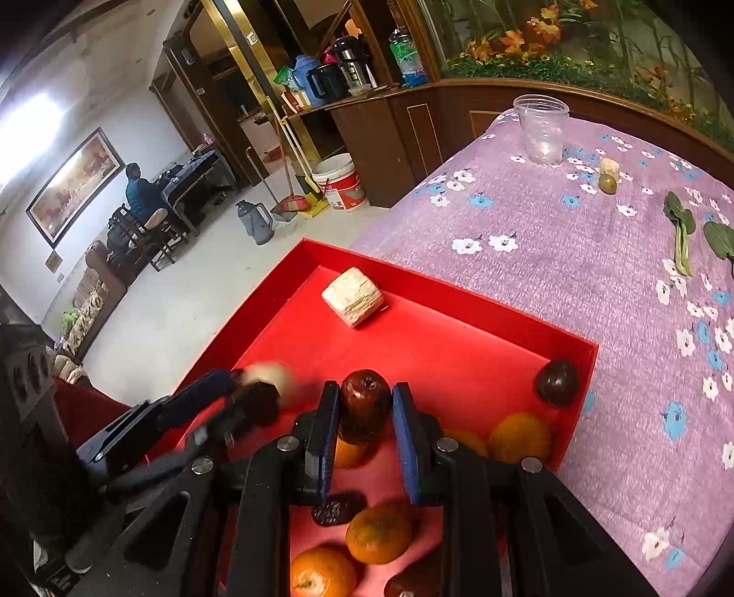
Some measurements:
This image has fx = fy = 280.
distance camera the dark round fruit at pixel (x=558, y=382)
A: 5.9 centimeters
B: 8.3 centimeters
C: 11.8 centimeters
C

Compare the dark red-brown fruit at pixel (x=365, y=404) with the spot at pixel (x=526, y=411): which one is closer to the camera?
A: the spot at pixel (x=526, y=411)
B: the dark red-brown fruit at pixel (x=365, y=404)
B

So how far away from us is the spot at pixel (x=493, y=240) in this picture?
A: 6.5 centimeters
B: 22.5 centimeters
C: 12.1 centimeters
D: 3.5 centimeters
B

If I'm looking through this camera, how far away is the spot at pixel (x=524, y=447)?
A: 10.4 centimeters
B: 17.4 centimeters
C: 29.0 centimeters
A

